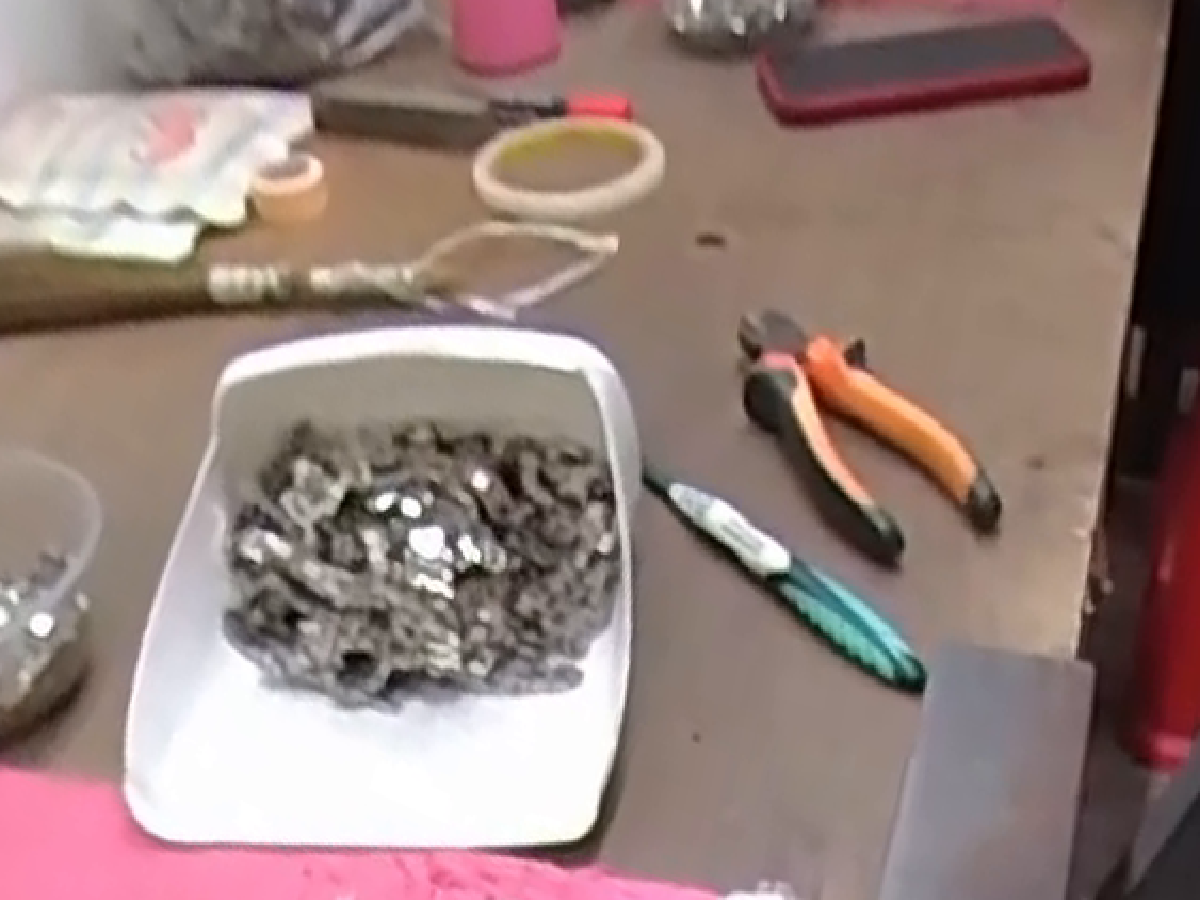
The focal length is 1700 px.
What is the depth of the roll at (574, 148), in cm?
87.4
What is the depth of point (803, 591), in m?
0.578
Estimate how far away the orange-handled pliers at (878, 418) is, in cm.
64.3
